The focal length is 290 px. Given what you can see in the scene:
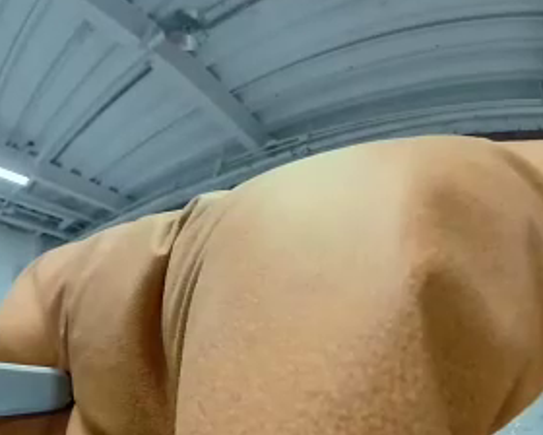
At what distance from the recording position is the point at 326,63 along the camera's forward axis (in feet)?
5.999

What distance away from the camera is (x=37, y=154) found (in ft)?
8.381

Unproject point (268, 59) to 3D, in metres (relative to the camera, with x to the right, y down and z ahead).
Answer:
(-0.019, -0.981, 1.845)

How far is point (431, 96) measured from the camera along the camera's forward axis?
189.0 centimetres

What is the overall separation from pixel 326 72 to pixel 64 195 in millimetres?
3213

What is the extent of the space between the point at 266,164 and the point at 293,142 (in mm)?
235

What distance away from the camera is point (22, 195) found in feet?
9.908

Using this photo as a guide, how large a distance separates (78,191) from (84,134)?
2.602ft

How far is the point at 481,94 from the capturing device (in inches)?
69.20

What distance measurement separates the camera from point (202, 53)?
5.969ft

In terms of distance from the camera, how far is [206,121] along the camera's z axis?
91.93 inches

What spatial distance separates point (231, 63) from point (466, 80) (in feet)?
4.730

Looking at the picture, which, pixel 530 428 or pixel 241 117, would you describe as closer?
pixel 530 428

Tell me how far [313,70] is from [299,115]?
39.4 centimetres

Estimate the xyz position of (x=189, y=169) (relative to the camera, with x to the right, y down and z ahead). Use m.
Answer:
(-0.787, -0.478, 2.904)

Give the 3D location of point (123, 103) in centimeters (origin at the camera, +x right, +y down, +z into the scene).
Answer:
(-107.6, -89.5, 214.5)

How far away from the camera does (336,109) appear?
2.158 meters

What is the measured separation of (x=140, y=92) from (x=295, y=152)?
1.167m

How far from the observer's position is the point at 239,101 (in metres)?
2.150
